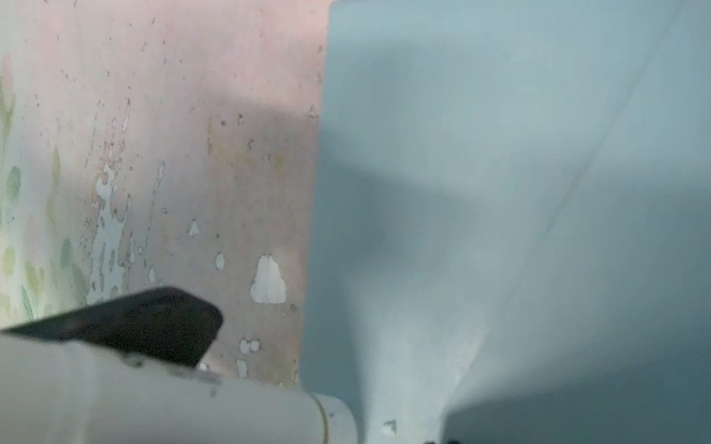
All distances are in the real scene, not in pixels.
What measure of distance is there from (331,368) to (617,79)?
107 millimetres

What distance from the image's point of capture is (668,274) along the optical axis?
60 millimetres

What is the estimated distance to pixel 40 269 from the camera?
353mm

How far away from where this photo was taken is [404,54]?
10.2 cm

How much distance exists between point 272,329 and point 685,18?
0.466 ft

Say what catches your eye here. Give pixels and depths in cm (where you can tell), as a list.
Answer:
- white glue stick (119, 398)
- envelope (619, 122): 6.6 cm

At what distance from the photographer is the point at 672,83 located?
0.060 meters

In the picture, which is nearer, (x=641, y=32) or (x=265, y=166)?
(x=641, y=32)

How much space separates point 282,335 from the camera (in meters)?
0.142

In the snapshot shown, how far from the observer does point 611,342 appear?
66 millimetres

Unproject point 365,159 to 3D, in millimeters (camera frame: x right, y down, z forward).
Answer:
(4, -16, 112)

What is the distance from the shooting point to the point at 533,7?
0.255 ft

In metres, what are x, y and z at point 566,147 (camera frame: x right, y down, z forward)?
(0.044, -0.015, 0.073)

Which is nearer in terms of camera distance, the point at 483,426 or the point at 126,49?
the point at 483,426

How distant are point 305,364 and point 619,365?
9.7 cm

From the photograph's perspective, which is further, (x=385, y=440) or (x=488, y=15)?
(x=385, y=440)

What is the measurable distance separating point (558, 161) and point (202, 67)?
15.0 cm

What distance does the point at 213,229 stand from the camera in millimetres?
173
